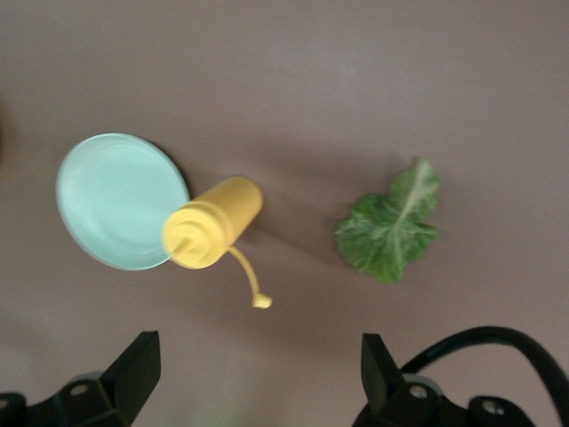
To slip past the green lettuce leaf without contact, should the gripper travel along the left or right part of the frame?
Left.
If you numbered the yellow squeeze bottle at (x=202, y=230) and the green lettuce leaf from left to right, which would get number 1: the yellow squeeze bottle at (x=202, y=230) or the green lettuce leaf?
The yellow squeeze bottle.
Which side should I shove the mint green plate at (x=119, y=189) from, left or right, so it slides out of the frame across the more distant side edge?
Left.
